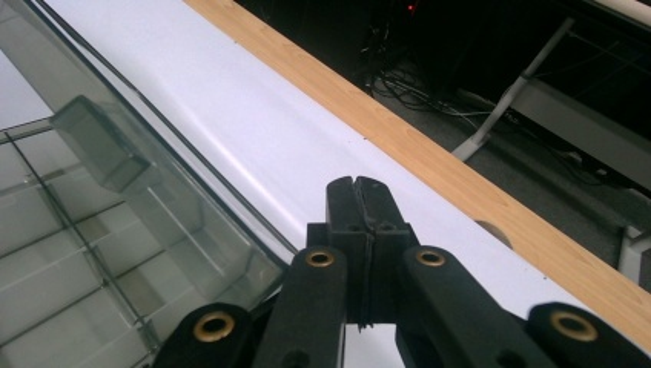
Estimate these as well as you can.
I want to know how far the spot at pixel (565,126) is from the camera. Tell me briefly.
=> It's about 1.36 metres away.
What's the depth of the spot at pixel (472,135) in this frame? Tell me briefly.
=> Roughly 1.63 metres.
Can you estimate how far the spot at pixel (321,137) is from the spot at pixel (579,175)? Tell me briefly.
=> Around 1.89 metres.
How much larger is the depth of the spot at pixel (493,174) than that of the spot at pixel (355,279)? Tell me briefly.
=> Close to 1.43 metres.
Tell me how far into the scene the spot at pixel (252,40) sits, measured from the camera. Tell me briefly.
=> Estimated at 0.45 metres.
